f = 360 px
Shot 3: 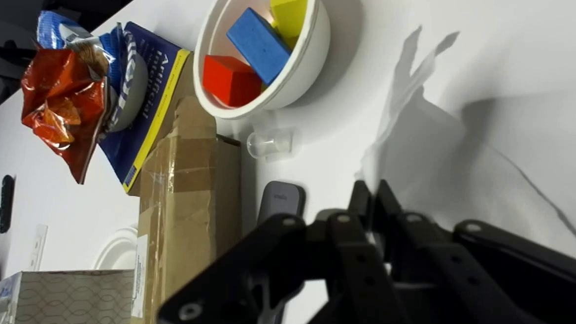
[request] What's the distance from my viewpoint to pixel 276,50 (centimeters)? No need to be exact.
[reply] 27
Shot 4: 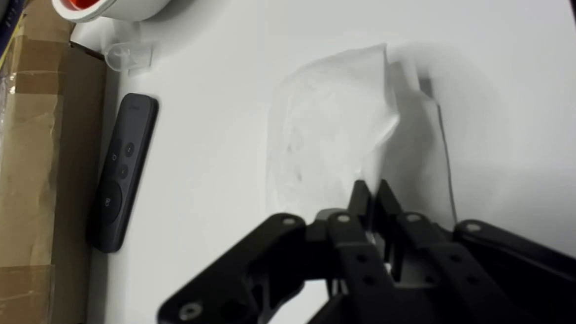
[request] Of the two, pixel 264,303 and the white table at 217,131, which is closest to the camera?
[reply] pixel 264,303
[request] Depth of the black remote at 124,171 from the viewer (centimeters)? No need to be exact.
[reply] 31
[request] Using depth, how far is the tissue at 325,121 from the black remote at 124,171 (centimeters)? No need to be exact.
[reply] 21
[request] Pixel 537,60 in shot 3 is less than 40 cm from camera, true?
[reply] Yes.
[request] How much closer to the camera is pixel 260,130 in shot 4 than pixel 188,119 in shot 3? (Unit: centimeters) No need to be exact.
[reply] 8
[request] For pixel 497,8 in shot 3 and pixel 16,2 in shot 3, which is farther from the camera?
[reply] pixel 16,2 in shot 3
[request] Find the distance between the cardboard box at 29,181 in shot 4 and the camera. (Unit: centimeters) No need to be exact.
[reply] 29
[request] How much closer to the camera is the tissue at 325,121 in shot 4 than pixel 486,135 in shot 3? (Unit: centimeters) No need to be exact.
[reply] 4
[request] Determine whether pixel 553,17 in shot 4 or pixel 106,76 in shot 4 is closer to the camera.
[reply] pixel 553,17 in shot 4
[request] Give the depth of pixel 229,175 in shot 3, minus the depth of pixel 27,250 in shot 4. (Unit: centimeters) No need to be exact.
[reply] 7
